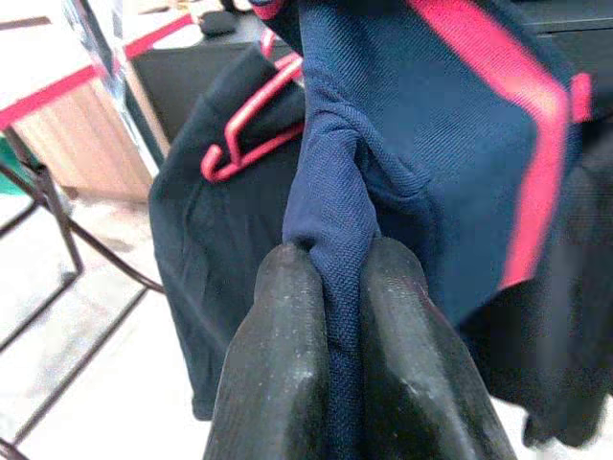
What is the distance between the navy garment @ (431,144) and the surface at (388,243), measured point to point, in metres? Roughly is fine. 0.04 m
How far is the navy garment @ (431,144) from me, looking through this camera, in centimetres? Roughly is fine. 11 cm
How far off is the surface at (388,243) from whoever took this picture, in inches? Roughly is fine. 3 in
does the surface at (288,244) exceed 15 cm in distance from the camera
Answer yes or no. No
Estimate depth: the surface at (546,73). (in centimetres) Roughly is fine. 12 cm
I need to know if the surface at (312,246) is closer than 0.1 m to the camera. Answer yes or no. Yes
